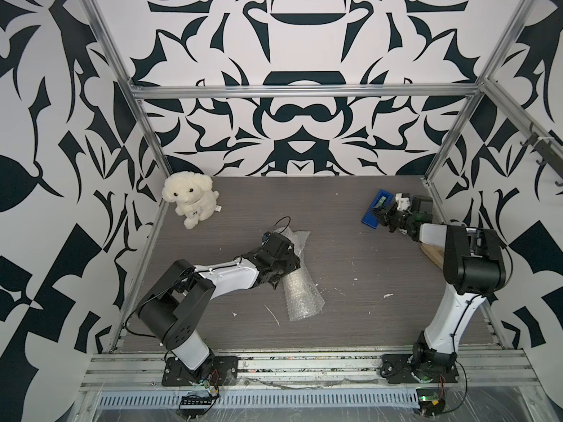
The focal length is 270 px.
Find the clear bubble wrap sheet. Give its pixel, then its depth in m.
(304, 300), 0.829 m
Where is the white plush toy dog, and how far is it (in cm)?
(193, 195), 94.6 cm
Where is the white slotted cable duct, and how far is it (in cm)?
(369, 398), 72.2 cm
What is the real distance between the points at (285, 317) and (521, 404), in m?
0.662
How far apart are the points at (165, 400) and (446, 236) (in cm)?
81.1
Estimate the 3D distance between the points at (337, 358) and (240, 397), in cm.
28.2
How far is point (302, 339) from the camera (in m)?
0.811
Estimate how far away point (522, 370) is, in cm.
77.0
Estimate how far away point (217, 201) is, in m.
1.112
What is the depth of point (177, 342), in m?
0.463
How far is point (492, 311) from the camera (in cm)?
90.6
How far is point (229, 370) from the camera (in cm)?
75.2
